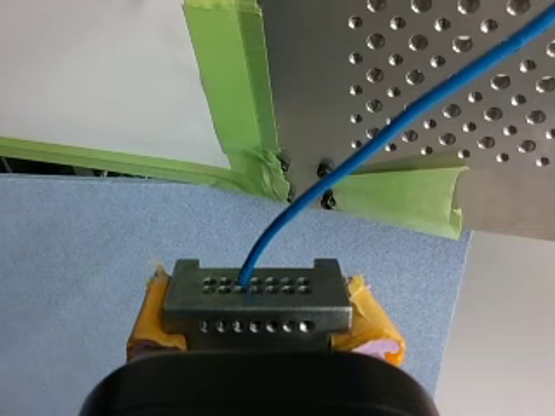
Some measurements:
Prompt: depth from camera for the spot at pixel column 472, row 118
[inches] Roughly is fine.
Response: 11in.

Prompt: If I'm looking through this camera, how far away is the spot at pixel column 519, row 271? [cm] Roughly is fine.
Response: 52cm.

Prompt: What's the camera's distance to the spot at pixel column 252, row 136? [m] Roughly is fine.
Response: 0.34m.

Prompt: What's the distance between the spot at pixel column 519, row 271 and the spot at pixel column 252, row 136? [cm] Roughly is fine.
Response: 32cm.

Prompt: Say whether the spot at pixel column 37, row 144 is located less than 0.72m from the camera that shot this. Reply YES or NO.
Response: YES.

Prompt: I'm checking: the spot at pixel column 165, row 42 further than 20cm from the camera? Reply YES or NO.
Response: YES.

